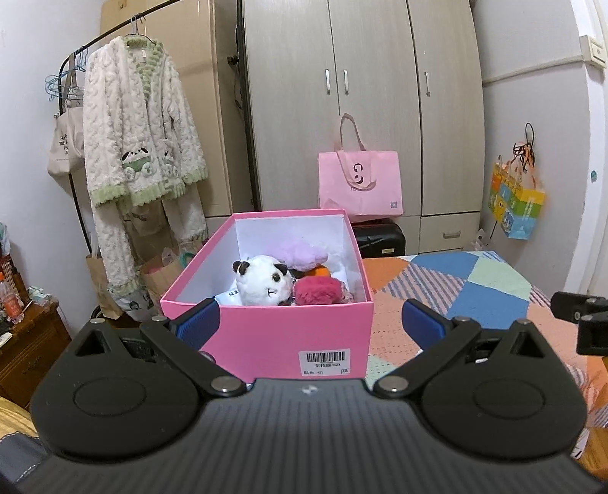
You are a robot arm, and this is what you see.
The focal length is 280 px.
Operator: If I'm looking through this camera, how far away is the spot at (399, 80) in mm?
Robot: 985 millimeters
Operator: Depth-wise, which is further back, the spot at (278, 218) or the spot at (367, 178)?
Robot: the spot at (367, 178)
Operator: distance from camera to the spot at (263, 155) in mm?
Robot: 1113 millimeters
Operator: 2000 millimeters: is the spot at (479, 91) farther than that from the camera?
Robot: nope
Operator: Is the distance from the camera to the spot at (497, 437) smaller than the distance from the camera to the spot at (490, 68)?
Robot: yep
